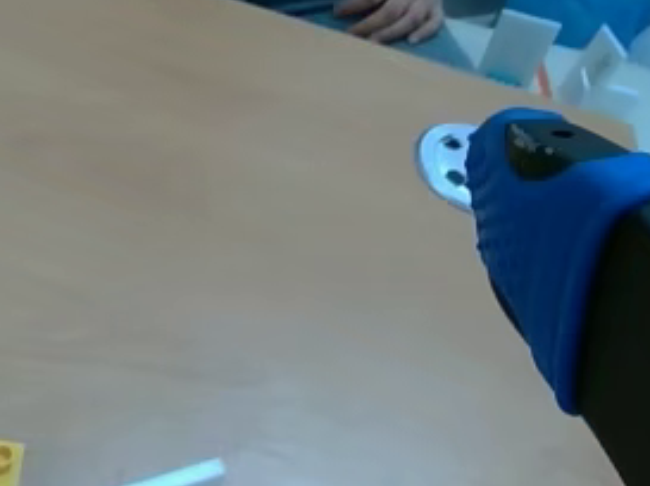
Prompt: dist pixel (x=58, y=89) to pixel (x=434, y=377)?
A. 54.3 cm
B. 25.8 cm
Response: B

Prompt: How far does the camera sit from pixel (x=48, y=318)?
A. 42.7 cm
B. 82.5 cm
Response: A

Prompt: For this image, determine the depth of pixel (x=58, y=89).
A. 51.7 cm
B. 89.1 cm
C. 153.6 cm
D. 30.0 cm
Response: A

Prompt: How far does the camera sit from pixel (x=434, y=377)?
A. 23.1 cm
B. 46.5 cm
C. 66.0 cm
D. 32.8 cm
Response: B

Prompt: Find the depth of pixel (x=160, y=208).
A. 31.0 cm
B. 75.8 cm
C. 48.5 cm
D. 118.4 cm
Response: C

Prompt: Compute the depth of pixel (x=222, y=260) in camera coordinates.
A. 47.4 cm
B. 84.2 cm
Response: A

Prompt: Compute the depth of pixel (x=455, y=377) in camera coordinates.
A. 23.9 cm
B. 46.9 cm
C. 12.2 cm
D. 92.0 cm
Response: B

